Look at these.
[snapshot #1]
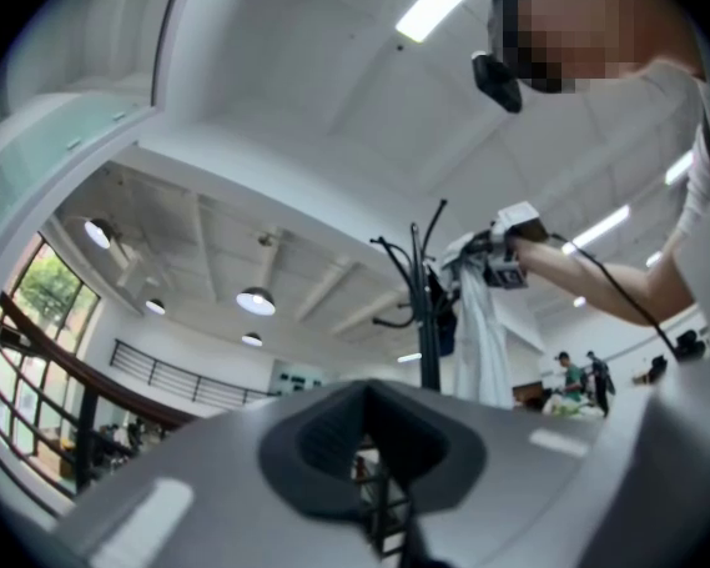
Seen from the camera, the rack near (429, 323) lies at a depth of 0.43 meters.
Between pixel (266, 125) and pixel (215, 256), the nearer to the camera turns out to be pixel (266, 125).
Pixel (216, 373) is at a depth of 4.16 meters.
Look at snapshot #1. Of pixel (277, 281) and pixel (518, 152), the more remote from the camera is pixel (277, 281).
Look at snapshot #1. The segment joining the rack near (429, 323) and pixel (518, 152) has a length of 2.96 meters.
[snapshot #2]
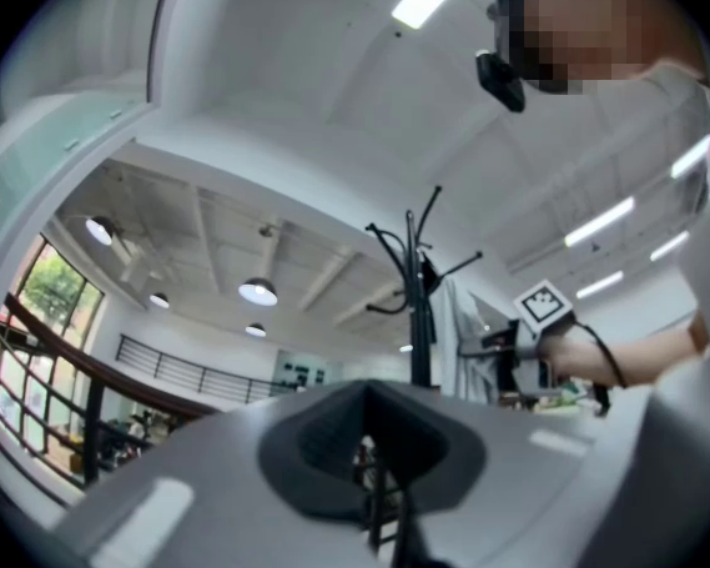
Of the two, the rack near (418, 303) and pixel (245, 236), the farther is pixel (245, 236).
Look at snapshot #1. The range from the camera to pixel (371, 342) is 6.66 meters.
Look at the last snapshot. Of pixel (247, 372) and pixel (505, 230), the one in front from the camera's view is pixel (505, 230).
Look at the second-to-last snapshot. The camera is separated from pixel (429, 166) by 2.11 meters.
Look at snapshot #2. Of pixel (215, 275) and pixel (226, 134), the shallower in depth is pixel (226, 134).
